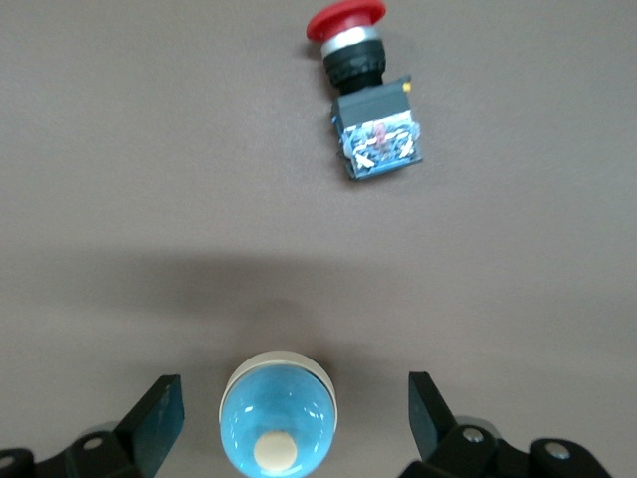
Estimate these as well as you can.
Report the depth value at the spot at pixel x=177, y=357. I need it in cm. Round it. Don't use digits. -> Twenty-one centimetres
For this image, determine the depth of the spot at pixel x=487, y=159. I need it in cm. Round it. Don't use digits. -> Twenty-one centimetres
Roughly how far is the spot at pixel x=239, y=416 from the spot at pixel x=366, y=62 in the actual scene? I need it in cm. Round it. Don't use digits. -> Seventeen centimetres
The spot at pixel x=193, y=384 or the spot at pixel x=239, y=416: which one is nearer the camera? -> The spot at pixel x=239, y=416
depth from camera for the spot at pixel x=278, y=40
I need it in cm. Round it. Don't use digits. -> Nineteen centimetres
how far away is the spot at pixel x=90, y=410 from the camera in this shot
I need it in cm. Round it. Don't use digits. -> Twenty-one centimetres
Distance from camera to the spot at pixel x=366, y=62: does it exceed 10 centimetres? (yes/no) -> Yes
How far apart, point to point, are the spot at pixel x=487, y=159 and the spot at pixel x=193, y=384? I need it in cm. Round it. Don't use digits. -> Twenty centimetres
